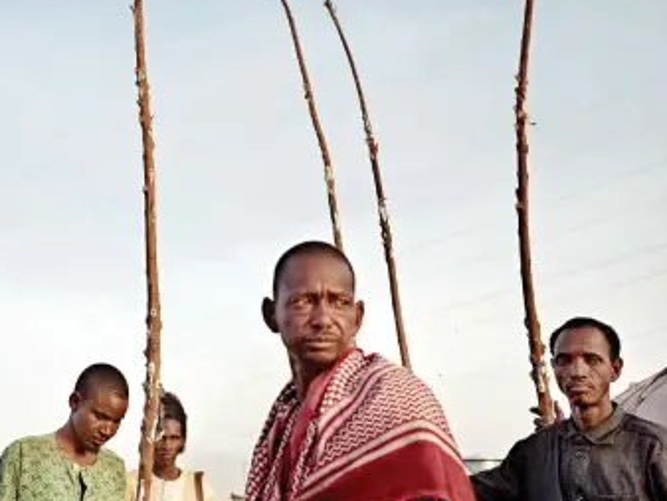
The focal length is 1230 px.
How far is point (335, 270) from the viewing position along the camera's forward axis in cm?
305

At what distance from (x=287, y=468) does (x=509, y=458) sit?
1.88 meters

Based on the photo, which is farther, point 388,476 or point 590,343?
point 590,343

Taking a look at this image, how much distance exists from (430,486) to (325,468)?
261 mm

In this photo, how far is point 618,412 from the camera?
4.57 metres

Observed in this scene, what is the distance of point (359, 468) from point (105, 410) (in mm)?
3194

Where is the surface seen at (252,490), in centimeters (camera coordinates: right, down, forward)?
(-21, 61, 312)

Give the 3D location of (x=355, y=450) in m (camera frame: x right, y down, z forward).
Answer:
(0.05, 0.45, 2.78)

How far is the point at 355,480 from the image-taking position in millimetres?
2748

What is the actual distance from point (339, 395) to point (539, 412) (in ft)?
12.7

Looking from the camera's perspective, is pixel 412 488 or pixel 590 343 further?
pixel 590 343

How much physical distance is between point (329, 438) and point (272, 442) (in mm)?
340

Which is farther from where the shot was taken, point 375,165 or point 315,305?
point 375,165

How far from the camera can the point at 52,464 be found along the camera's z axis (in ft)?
18.6

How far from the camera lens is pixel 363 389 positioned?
289 centimetres

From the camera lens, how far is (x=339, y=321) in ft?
9.89

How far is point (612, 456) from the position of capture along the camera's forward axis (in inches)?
174

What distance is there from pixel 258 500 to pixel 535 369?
367 centimetres

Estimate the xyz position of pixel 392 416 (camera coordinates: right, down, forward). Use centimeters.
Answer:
(13, 37, 278)

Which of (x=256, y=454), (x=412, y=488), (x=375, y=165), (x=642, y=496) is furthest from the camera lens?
(x=375, y=165)

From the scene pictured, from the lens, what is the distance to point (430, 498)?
8.80ft

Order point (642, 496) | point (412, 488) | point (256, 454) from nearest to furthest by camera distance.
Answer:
point (412, 488) < point (256, 454) < point (642, 496)

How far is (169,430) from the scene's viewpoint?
7115 mm
